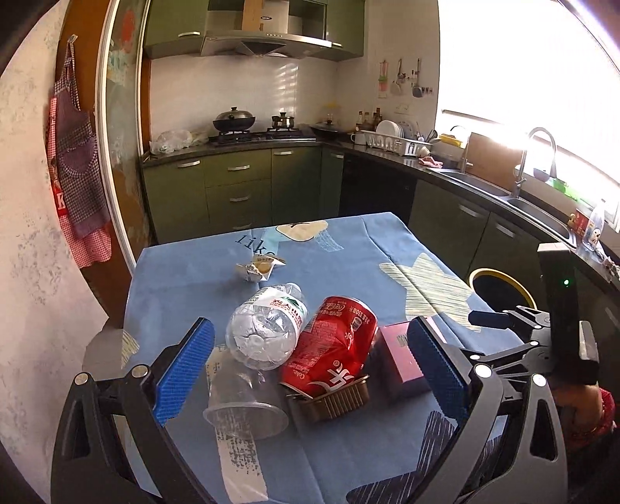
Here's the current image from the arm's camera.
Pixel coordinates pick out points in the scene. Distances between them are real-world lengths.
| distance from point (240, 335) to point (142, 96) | 190 centimetres |
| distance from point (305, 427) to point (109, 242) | 105 centimetres |
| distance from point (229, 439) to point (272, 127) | 191 centimetres |
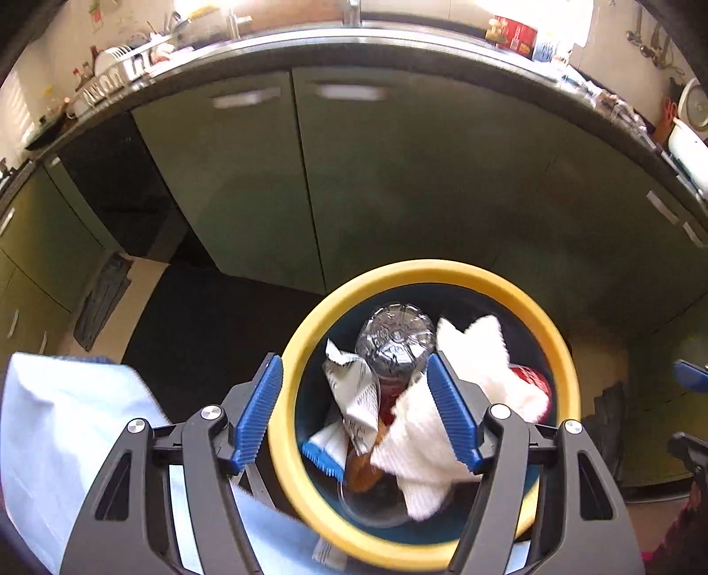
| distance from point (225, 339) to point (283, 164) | 62 centimetres |
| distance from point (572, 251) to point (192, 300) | 118 centimetres |
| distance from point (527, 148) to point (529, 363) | 31 centimetres |
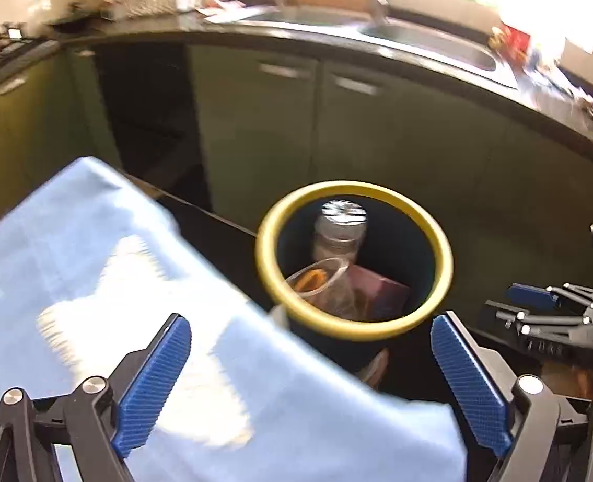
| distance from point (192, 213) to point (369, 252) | 96 centimetres |
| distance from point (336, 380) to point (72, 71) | 161 centimetres |
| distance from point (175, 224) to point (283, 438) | 116 centimetres |
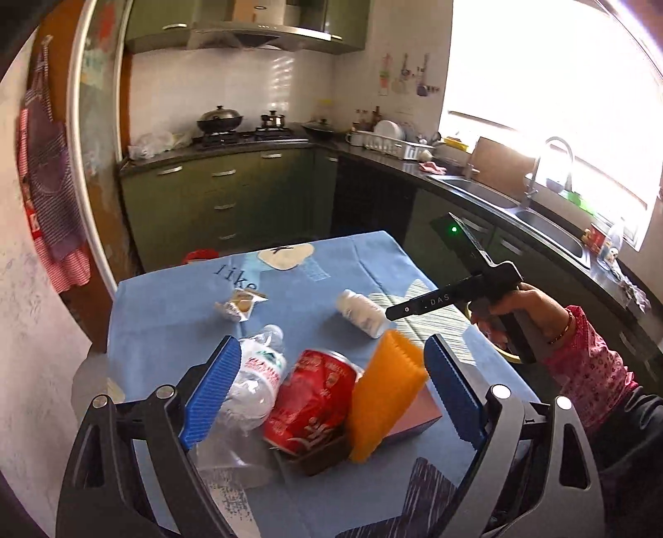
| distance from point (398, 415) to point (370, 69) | 215 centimetres |
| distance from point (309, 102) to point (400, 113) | 81 centimetres |
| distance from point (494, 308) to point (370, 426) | 18 centimetres |
